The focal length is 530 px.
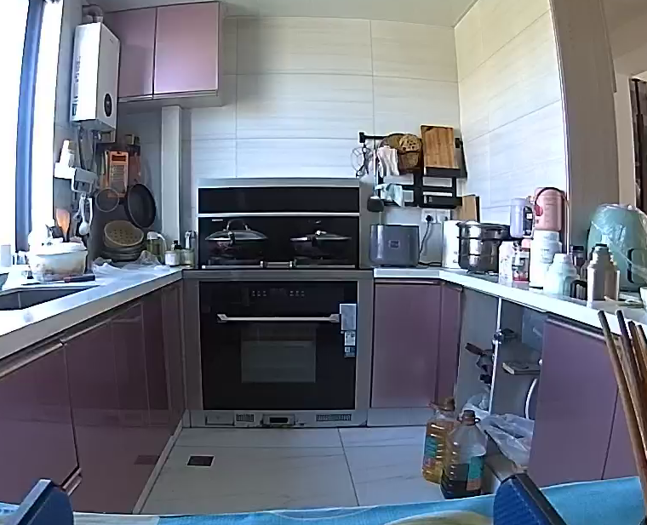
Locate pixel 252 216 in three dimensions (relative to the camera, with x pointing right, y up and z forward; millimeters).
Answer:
(-374, 248, 2775)

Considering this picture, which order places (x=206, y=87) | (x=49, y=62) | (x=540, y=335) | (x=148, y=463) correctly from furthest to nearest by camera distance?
(x=206, y=87) > (x=49, y=62) > (x=148, y=463) > (x=540, y=335)

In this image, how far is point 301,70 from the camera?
3.023 m

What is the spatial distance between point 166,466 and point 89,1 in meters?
2.463

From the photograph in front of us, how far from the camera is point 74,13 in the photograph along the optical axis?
228.9 cm

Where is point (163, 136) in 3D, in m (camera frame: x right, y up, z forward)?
(-0.921, 0.757, 2.919)

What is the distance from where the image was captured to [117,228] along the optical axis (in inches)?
108.05

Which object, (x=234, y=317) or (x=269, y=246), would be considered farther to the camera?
(x=269, y=246)

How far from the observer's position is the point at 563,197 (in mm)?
1873

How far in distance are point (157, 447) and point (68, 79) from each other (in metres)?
1.818

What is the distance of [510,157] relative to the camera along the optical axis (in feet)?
7.954

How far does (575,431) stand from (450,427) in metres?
0.693

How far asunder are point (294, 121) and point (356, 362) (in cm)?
145.3

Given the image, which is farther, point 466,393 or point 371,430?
point 371,430

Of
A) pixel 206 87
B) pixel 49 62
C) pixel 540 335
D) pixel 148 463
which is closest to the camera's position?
pixel 540 335

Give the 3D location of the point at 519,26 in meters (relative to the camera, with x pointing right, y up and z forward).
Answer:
(0.928, 1.130, 2.177)

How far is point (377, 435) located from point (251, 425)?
635 millimetres

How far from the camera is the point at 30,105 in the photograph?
2142 millimetres

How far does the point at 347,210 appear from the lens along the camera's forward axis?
2.931m

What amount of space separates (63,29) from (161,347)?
1.660 metres

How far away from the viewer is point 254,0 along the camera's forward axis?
8.967ft

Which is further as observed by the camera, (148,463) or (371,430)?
(371,430)

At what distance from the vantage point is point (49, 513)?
0.286ft
